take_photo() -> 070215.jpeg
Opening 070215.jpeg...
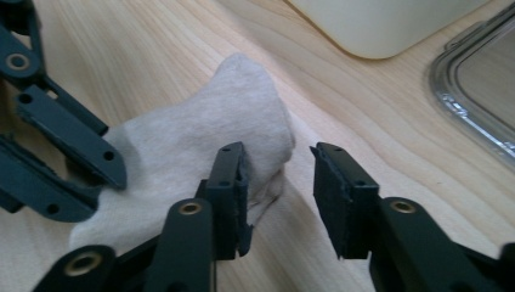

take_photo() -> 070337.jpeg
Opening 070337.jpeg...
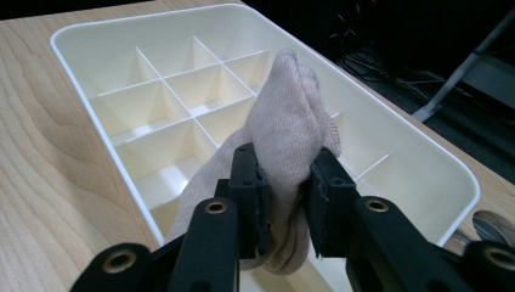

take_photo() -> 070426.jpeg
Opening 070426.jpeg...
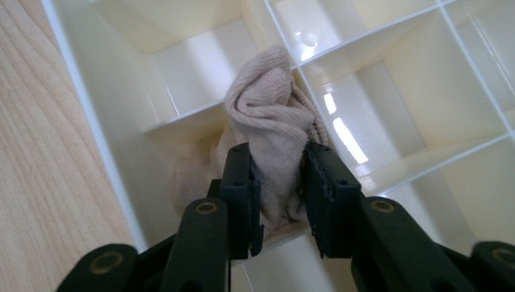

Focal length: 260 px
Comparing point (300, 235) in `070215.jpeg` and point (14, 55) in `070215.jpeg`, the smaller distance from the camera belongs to point (14, 55) in `070215.jpeg`.
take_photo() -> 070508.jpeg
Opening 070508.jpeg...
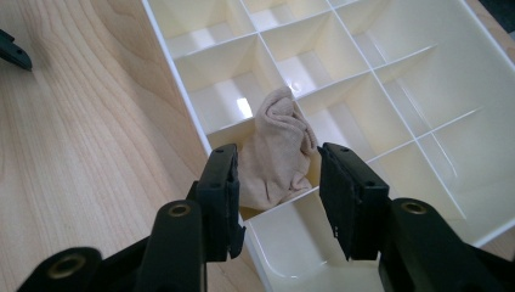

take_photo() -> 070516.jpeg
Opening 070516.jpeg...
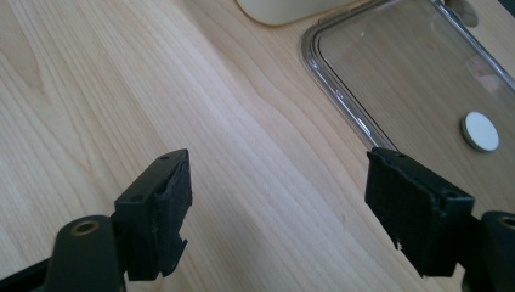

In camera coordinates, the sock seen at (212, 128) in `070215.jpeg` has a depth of 9.5 cm.
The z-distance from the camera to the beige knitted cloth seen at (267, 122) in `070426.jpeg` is 7.1 cm.
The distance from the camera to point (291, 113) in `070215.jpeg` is 14.0 cm.
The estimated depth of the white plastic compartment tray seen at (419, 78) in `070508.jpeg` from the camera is 22.1 cm.
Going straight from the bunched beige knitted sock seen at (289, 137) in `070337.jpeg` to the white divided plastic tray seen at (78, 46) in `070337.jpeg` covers 23.3 cm.
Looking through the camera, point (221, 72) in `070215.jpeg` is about 10.0 cm away.
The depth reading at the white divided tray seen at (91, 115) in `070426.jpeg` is 6.9 cm.
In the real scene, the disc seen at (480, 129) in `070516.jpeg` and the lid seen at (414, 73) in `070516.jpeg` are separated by 7.2 cm, point to point.
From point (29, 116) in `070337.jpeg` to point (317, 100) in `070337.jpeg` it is 28.3 cm.
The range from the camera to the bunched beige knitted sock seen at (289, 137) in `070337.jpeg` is 8.5 cm.
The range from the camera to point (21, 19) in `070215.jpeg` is 8.5 cm.
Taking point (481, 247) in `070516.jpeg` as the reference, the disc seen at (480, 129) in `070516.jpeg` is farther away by 16.3 cm.
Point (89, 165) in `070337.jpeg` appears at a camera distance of 22.4 cm.
